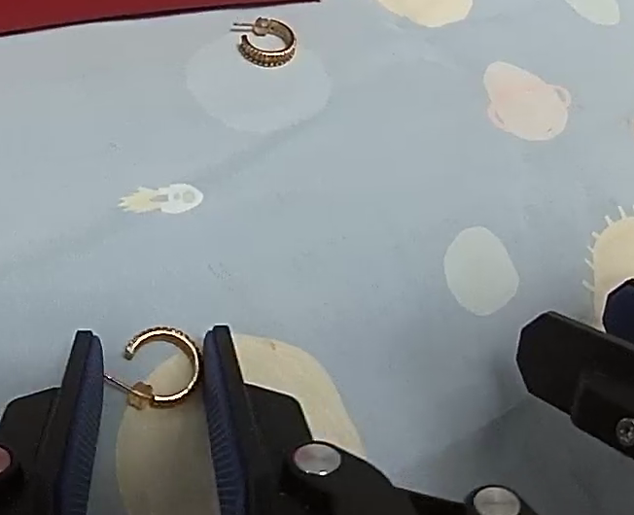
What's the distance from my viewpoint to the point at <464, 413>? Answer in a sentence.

The image puts the point at <464, 413> at a depth of 14.0 centimetres.

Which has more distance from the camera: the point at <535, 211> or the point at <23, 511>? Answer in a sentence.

Of the point at <23, 511> and the point at <535, 211>, the camera is farther from the point at <535, 211>.

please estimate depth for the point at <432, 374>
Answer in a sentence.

The camera is separated from the point at <432, 374> by 14.2 centimetres.

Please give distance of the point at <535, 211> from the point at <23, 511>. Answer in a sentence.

Going straight from the point at <535, 211> to the point at <23, 511> covers 15.6 centimetres.

